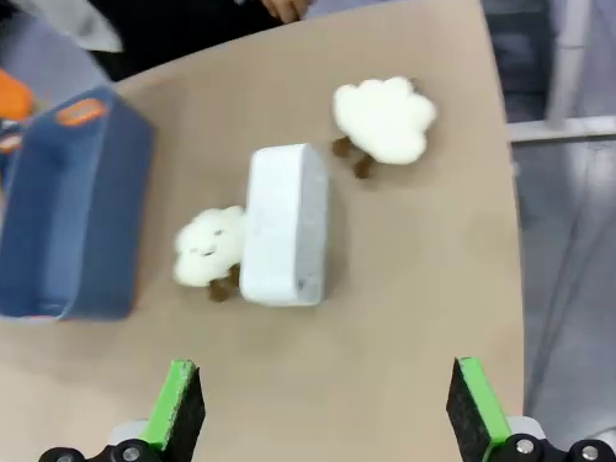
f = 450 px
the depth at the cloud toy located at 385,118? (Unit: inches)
15.2 in
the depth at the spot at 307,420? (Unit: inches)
14.7 in
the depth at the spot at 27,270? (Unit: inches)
20.7 in
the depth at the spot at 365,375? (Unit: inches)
14.4 in
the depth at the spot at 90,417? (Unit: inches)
18.4 in
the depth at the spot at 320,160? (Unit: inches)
16.0 in
